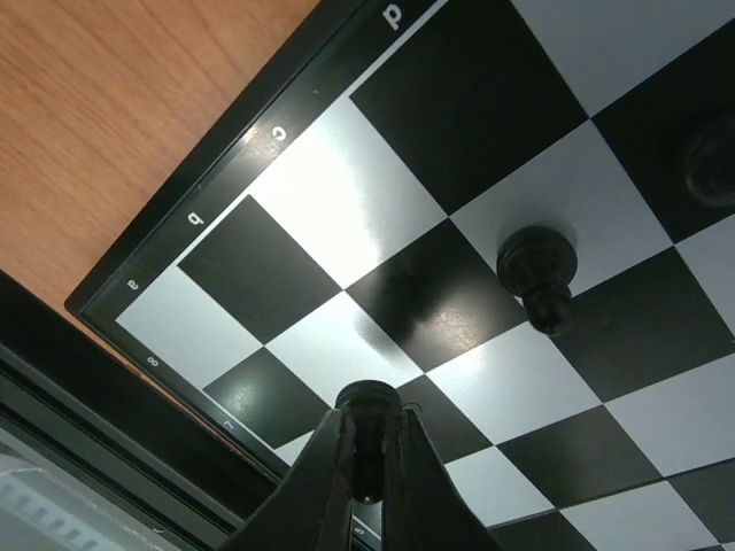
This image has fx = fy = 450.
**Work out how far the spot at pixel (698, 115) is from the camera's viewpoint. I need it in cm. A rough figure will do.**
About 8 cm

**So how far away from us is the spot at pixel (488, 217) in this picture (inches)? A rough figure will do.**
About 4 in

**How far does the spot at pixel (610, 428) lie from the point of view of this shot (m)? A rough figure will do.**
About 0.11 m

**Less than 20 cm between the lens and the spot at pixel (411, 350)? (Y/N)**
Y

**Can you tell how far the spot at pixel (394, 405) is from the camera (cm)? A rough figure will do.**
About 10 cm

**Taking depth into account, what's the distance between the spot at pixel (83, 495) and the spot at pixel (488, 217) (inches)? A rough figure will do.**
About 10 in

